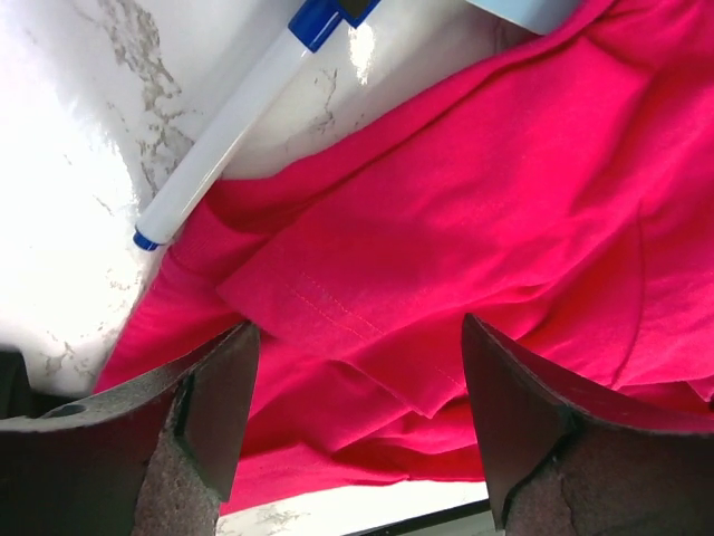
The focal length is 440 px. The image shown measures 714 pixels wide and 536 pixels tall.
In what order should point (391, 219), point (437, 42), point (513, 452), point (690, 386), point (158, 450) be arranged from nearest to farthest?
1. point (158, 450)
2. point (513, 452)
3. point (437, 42)
4. point (391, 219)
5. point (690, 386)

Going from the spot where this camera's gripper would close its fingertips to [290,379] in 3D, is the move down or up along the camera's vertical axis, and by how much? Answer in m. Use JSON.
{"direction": "down", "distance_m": 0.028}

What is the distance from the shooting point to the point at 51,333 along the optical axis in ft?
0.481

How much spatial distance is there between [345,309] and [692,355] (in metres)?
0.175

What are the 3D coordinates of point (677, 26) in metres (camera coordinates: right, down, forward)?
(0.084, -0.065, 0.116)

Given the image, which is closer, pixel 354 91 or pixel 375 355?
pixel 354 91

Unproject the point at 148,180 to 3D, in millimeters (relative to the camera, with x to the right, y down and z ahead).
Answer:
(-60, -25, 122)

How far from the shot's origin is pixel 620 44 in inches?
4.72

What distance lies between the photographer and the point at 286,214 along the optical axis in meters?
0.136

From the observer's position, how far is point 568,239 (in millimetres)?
174

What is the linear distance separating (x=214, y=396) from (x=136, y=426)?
3.6 cm

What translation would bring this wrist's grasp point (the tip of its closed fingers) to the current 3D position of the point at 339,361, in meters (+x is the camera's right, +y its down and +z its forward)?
(-0.008, 0.021, 0.039)

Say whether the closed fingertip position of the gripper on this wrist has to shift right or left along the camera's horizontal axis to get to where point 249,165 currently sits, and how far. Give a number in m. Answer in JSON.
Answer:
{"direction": "left", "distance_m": 0.032}

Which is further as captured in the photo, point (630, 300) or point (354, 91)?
point (630, 300)

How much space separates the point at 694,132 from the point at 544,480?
120 millimetres

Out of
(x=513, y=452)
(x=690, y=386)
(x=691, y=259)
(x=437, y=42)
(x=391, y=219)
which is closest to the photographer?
(x=513, y=452)

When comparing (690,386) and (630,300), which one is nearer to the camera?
(630,300)

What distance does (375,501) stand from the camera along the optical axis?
35.8cm

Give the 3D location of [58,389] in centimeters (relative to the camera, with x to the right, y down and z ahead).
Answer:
(-11.6, 4.6, 16.5)

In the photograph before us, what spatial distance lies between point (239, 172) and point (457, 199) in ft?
0.231

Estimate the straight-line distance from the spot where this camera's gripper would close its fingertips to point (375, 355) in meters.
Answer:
0.039

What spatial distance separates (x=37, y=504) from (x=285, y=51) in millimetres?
98

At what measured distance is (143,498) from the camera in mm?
71

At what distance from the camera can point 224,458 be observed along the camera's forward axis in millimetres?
111

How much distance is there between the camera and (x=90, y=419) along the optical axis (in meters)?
0.065

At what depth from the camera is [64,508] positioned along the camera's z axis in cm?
5.7

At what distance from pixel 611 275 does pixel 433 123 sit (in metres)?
0.121
